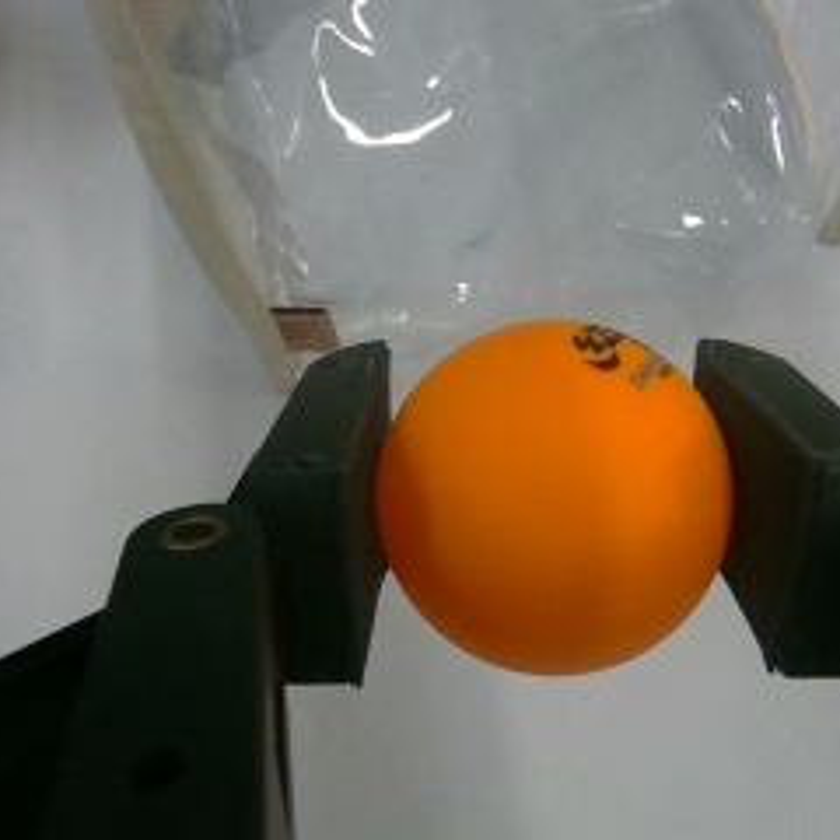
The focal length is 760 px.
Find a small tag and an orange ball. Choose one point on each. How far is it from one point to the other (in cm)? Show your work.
Small tag: pixel (306, 327), depth ≈ 24.4 cm
Orange ball: pixel (554, 477), depth ≈ 8.2 cm
Difference across the image ≈ 7.5 cm
Depth difference = 24.4 - 8.2 = 16.2 cm
Distance = sqrt(difference across the image^2 + depth difference^2) = sqrt(7.5^2 + 16.2^2) = 17.9 cm
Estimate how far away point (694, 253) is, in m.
0.299
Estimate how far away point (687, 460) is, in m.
0.086
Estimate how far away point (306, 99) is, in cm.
32.6
